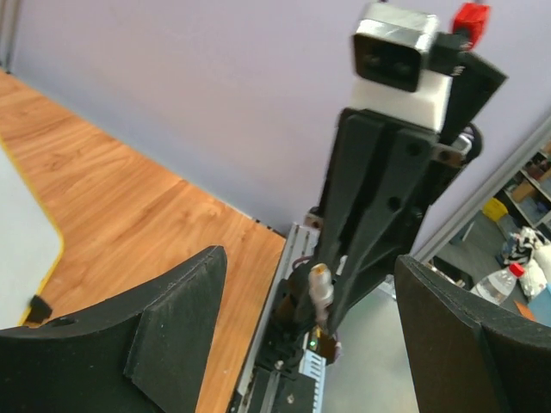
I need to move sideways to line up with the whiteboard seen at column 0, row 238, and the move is 32.2 centimeters left.
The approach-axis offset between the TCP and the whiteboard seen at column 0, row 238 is 13.3 centimeters.
